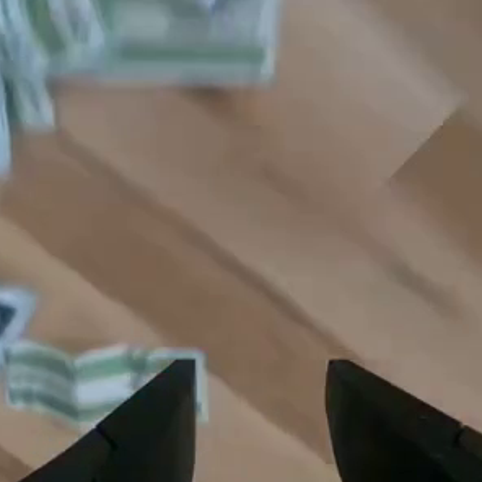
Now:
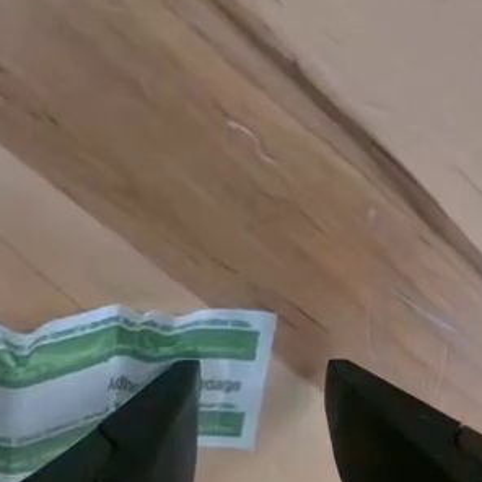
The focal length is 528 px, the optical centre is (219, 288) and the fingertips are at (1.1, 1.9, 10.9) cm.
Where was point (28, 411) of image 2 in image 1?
[82, 395]
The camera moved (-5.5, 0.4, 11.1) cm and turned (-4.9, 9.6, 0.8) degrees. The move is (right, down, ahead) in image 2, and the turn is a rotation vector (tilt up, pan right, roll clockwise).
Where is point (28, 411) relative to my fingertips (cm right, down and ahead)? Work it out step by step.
In image 1: (82, 395)
Lens distortion: small
Corrected for the turn = (82, 395) rotated by (4.9, -9.6, -0.8) degrees = (-14, 356)
Parallax in y = 356 - 411 = -55 px
Pixels from centre = 356 - 288 = 68 px
Depth = (focal length * move down - pixels from centre * move ahead) / parallax = (528 * 0.4 - 68 * 11.1) / (-55) = (211.2 - 754.8) / (-55) = -543.6 / (-55) = 9.9 cm
Right of the camera = (x - centre x) * depth / focal length = (28 - 219) * 9.9 / 528 = -3.6 cm
Down from the camera = (y - centre y) * depth / focal length = (411 - 288) * 9.9 / 528 = 2.3 cm
From the fingertips = (right, down, depth) - fingertips = (-3.6, 2.3, 9.9) - (1.1, 1.9, 10.9) = (-4.7, 0.4, -1.0) cm
Would the fingertips close on that exact spot? maybe
